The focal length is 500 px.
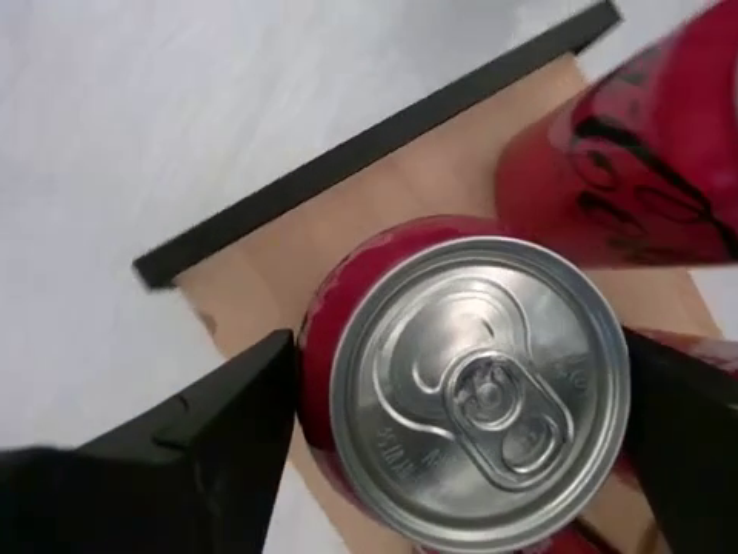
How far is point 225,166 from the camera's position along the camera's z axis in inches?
13.52

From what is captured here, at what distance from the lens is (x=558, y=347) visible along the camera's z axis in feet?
0.279

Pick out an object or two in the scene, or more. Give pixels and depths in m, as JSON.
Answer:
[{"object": "dark-printed red can", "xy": [649, 156], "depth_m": 0.118}]

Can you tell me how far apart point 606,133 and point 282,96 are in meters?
0.264

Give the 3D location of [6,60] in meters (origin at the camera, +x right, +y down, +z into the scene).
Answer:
(-0.230, -0.137, 0.329)

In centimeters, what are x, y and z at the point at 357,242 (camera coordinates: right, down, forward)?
(-0.4, -1.4, 20.2)

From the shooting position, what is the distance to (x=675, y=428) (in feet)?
0.255

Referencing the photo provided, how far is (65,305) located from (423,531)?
322 mm

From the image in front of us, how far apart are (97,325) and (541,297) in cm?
32.2

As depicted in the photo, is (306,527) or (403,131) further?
(306,527)

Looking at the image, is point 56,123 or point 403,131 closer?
point 403,131

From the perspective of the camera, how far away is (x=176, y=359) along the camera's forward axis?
1.106 feet

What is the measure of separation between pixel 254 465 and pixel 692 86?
0.119 meters

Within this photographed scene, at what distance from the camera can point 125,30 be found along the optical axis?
1.109ft

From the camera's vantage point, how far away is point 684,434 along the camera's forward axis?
0.249 ft

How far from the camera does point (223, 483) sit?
0.223 ft

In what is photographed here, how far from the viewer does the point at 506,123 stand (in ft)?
0.701

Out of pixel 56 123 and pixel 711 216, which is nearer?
pixel 711 216
